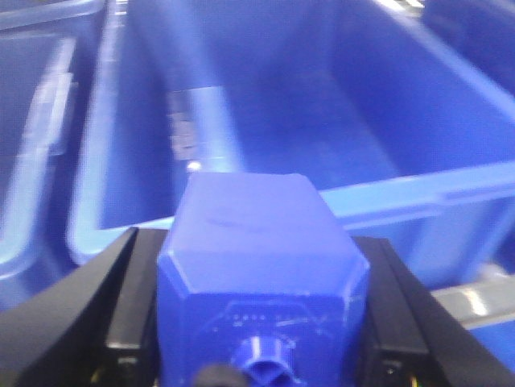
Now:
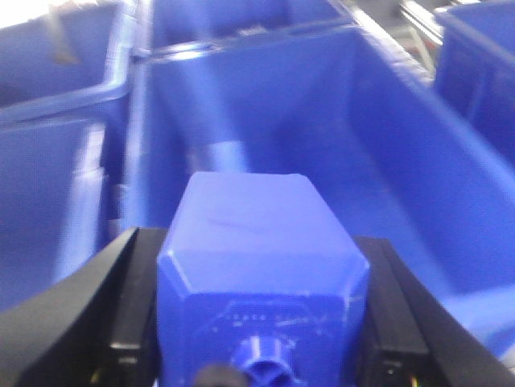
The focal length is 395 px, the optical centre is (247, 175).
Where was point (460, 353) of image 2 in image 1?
on the gripper
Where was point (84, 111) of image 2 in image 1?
[54, 27]
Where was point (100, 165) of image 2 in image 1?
[65, 72]
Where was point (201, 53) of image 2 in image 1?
out of view
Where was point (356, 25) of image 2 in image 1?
out of view
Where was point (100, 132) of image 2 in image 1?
[70, 46]
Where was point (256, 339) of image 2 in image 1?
moved
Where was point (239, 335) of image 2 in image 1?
moved
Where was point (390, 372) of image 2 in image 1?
on the gripper
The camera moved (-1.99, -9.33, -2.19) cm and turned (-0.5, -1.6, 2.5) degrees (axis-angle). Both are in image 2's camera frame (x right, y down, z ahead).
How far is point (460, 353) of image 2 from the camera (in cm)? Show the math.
Same point in image 1: it moves with the camera, so can't triangulate
Depth ≈ 6.8 cm
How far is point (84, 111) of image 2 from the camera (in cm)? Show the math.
Same point in image 1: (54, 27)
Lens distortion: small
Corrected for the turn = (54, 27) rotated by (0.5, 1.6, -2.5) degrees = (61, 33)
Disparity in y = 33 - 111 = -78 px
Pixels from centre = 33 - 175 = -142 px
Depth = (focal length × move down - pixels from centre × move ahead) / disparity = (395 × (-9.33) - (-142) × (-2.19)) / (-78) = (-3685.35 - 310.98) / (-78) = -3996.33 / (-78) = 51.2 cm
